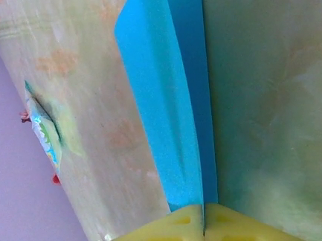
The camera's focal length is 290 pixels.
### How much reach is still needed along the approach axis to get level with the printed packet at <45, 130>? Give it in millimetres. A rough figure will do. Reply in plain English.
About 267 mm, forward only.

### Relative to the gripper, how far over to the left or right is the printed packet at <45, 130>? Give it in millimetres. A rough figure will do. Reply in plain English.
Something like 206 mm left.

